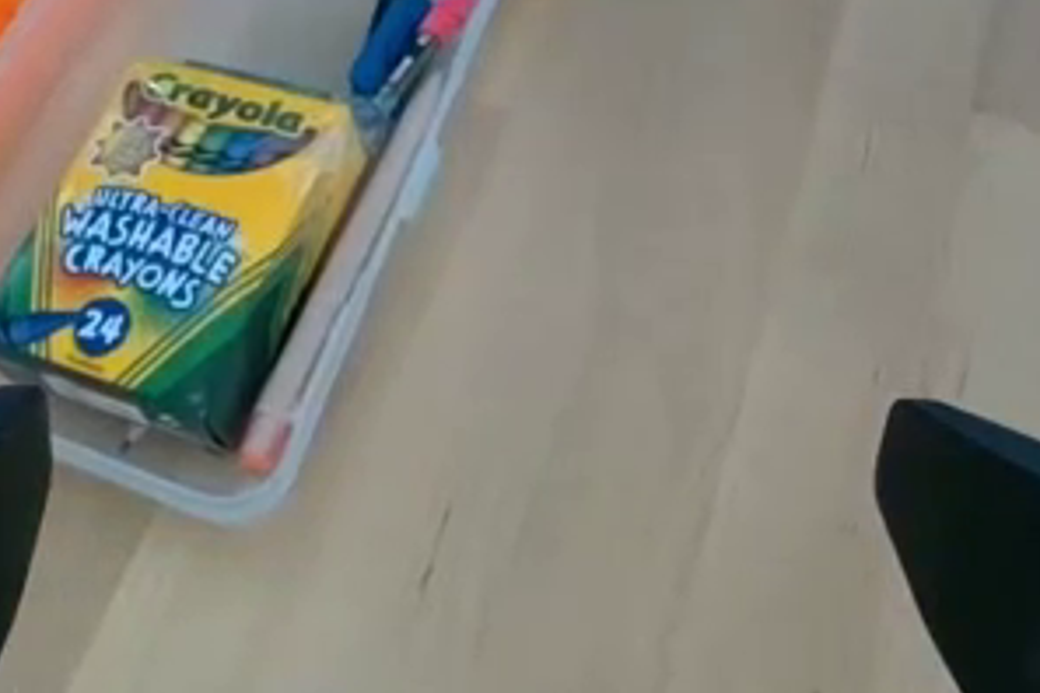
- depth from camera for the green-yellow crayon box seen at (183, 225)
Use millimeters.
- 305 mm
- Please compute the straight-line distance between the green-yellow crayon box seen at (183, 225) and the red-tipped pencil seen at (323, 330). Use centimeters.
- 4.7 cm
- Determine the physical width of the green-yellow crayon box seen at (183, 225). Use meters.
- 0.075 m
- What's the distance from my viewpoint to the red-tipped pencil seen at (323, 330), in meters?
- 0.310 m
